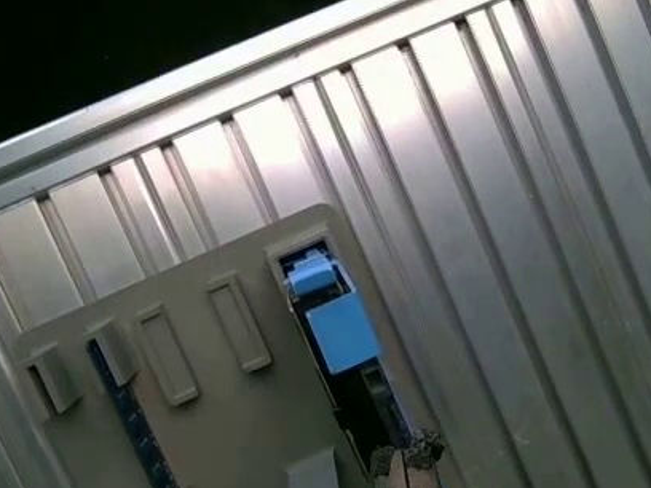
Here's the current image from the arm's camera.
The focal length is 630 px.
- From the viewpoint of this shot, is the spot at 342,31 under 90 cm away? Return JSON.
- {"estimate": true}
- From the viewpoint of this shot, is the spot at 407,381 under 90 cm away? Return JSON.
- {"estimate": true}
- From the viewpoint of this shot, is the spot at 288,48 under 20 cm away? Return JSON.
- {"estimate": false}
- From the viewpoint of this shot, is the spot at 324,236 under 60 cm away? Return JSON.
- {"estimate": true}
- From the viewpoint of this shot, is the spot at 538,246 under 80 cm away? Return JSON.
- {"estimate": true}
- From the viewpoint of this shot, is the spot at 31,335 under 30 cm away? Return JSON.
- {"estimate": false}
